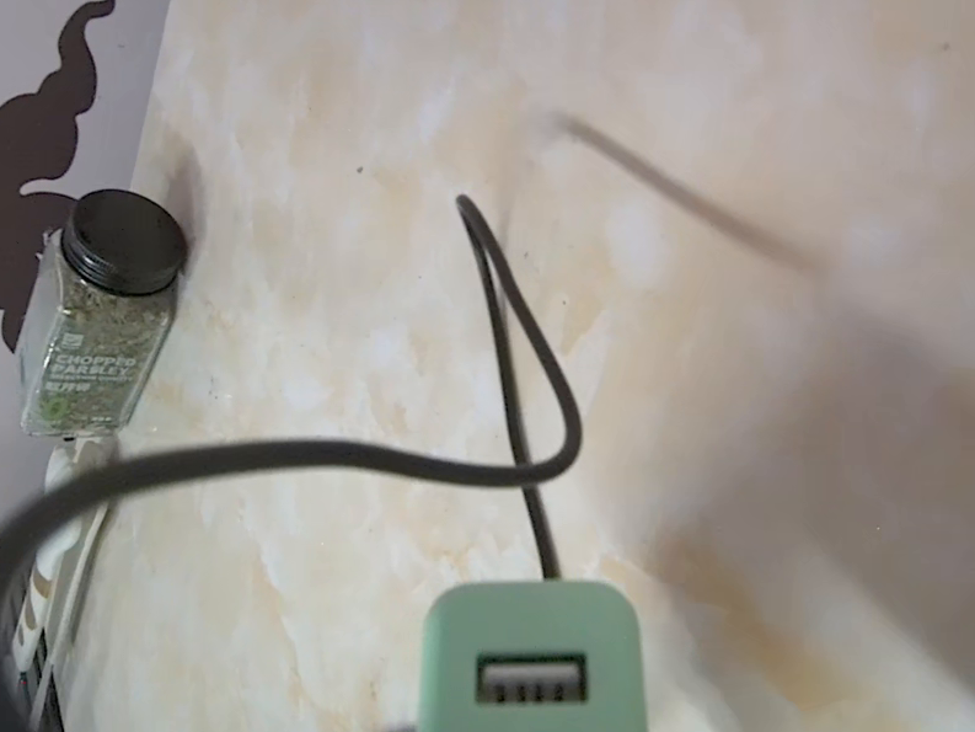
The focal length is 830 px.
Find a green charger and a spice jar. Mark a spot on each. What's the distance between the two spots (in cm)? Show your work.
Green charger: at (530, 650), depth ~ 9.6 cm
Spice jar: at (95, 327), depth ~ 33.0 cm
Gap across the image ~ 17.9 cm
Depth gap = 33.0 - 9.6 = 23.4 cm
Straight-line distance = sqrt(gap across the image**2 + depth gap**2) = sqrt(17.9**2 + 23.4**2) = 29.5 cm
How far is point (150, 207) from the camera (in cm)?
33.6
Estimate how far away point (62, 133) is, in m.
0.44
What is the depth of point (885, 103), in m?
0.12
